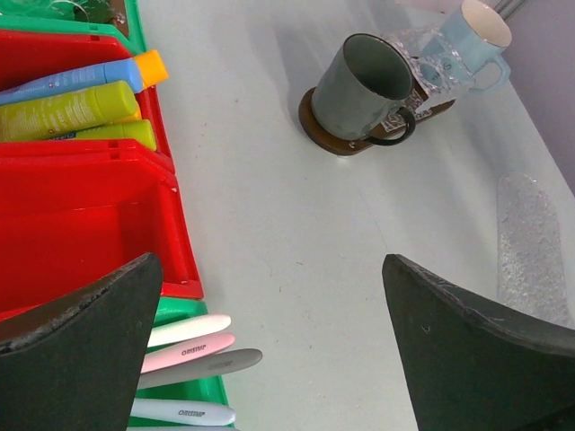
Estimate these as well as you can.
Is the distance from the camera to the green bin at (179,311) smaller than the distance from the camera to point (366,414)?
A: Yes
B: No
-> A
How much farther into the scene does the brown tray at (332,146) lie than point (317,373)?
A: 0.066 metres
B: 0.132 metres
C: 0.186 metres
D: 0.093 metres
-> D
Hey, which is nearer the camera, point (114,401) or the red bin at (53,154)?
A: the red bin at (53,154)
B: point (114,401)
-> B
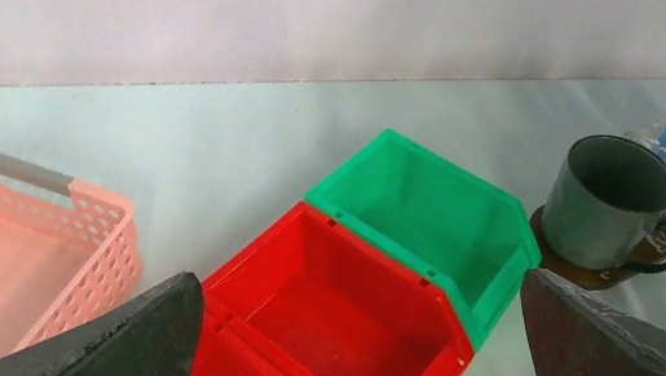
Is the distance from the camera to point (344,234) smaller than the distance from the camera to point (197,191)?
A: Yes
B: No
-> A
How much farther into the scene does point (155,53) lie than point (85,352)?
A: 0.582 metres
B: 0.270 metres
-> A
Hey, which is nearer the camera, point (137,255) or point (256,61)?
A: point (137,255)
B: point (256,61)
-> A
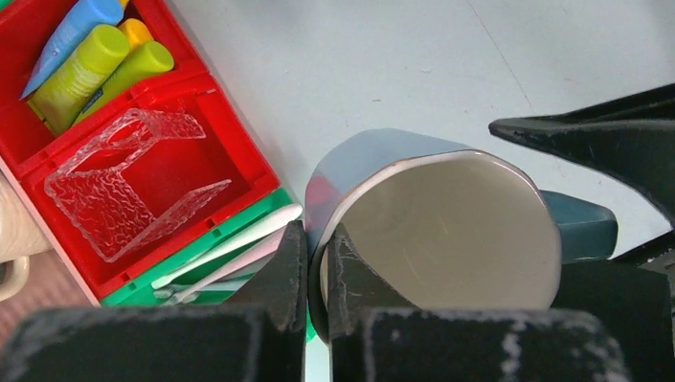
Is the distance from the camera to point (660,161) smaller than the distance from the camera to point (127,255)?
A: Yes
B: No
-> A
Hey, which is nearer the camera, point (391,123) or the pale blue mug at (450,235)?
A: point (391,123)
B: the pale blue mug at (450,235)
-> B
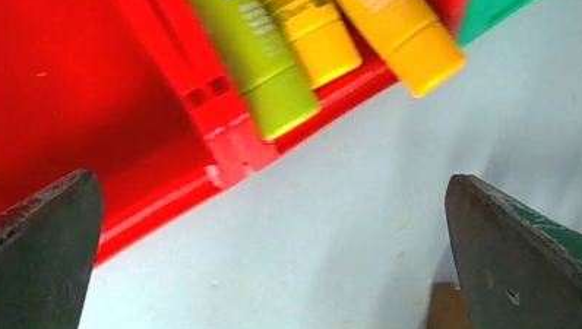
Is the distance from the camera to point (421,158) smaller than the distance from the camera to point (304,103)?
A: No
B: Yes
-> A
Hey, which is nearer the camera, point (559,152) or point (503,290)?
A: point (503,290)
B: point (559,152)
-> A
